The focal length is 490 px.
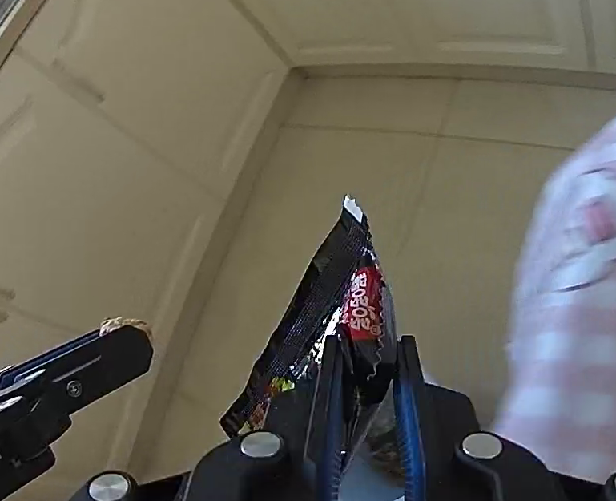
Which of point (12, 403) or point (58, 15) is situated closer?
point (12, 403)

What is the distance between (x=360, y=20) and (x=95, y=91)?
597 mm

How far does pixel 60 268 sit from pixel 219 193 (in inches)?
18.01

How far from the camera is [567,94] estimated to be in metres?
0.94

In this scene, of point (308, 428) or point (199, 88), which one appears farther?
point (199, 88)

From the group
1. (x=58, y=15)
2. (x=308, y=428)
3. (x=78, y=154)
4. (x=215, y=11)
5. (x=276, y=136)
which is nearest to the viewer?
(x=308, y=428)

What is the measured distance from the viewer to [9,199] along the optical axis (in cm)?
79.1

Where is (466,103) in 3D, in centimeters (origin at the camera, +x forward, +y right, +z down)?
(107.9, 36.7, -34.4)

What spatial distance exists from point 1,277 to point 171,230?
427 millimetres

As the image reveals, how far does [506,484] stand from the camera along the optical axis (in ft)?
0.20

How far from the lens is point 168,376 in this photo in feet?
3.94

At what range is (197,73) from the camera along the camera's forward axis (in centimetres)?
108.2

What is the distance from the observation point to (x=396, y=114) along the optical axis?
3.863 ft

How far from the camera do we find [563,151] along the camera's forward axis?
911 mm

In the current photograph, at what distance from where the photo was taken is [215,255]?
124.9 centimetres

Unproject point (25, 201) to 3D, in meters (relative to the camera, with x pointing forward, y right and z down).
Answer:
(0.819, -0.537, -0.084)

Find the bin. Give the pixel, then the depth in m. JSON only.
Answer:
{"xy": [367, 496], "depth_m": 0.677}

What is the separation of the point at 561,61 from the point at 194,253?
94.7 cm
